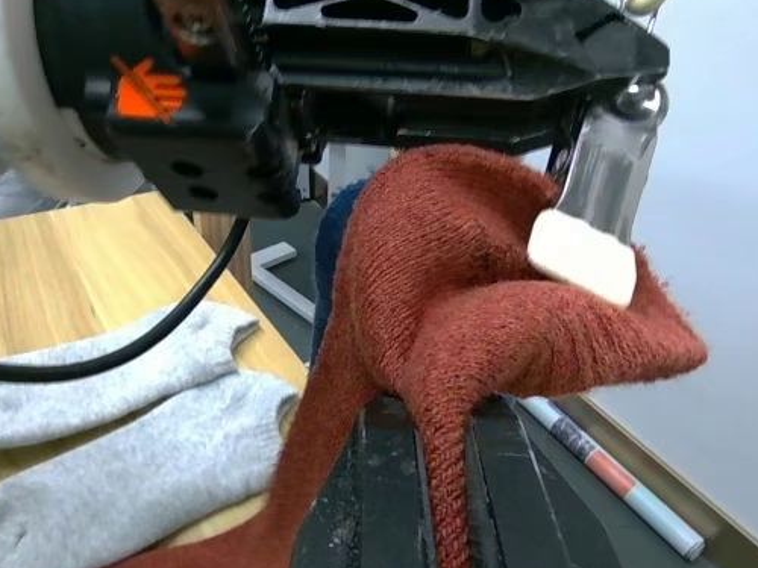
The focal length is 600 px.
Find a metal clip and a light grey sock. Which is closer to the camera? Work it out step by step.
Metal clip: pixel (613, 152), depth ≈ 10.2 cm
Light grey sock: pixel (84, 509), depth ≈ 27.5 cm
Compare the depths: 10.2 < 27.5
Closer: metal clip
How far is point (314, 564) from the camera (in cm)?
6.1
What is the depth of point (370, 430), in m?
0.074
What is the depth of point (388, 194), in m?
0.096
